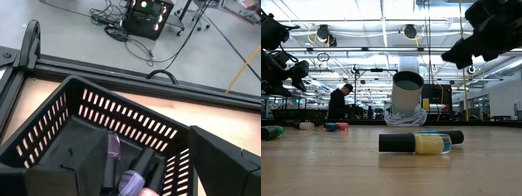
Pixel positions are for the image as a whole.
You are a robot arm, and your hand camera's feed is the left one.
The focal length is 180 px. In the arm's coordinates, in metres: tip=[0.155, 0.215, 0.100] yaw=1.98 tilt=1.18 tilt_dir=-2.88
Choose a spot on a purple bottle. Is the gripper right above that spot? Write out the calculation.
Purple bottle: pixel (130, 181)
Going straight down, the gripper lands at: (106, 188)
Error right in the picture ≈ 0.021 m
Error up in the picture ≈ 0.006 m
Picture right, in the arm's axes = (cos(yaw), sin(yaw)) = (cos(1.98), sin(1.98)) = (-0.398, 0.917)
Picture up, in the arm's axes = (-sin(yaw), cos(yaw)) = (-0.917, -0.398)
Move = error right × picture right + error up × picture up = 0.021 × (-0.398, 0.917) + 0.006 × (-0.917, -0.398) = (-0.014, 0.017) m
Goal = tip + move = (0.155, 0.215) + (-0.014, 0.017) = (0.141, 0.232) m
Length of the move = √((-0.014)² + 0.017²) = 0.022 m
Lined up (within 0.02 m)? 0.022 ≥ 0.02, so no
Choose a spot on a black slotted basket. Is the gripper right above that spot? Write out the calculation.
Black slotted basket: pixel (90, 110)
Going straight down, the gripper lands at: (106, 188)
Error right in the picture ≈ -0.030 m
Error up in the picture ≈ 0.085 m
Picture right, in the arm's axes = (cos(yaw), sin(yaw)) = (cos(1.98), sin(1.98)) = (-0.398, 0.917)
Picture up, in the arm's axes = (-sin(yaw), cos(yaw)) = (-0.917, -0.398)
Move = error right × picture right + error up × picture up = -0.030 × (-0.398, 0.917) + 0.085 × (-0.917, -0.398) = (-0.066, -0.061) m
Goal = tip + move = (0.155, 0.215) + (-0.066, -0.061) = (0.089, 0.154) m
Length of the move = √((-0.066)² + (-0.061)²) = 0.090 m
Lined up (within 0.02 m)? 0.090 ≥ 0.02, so no
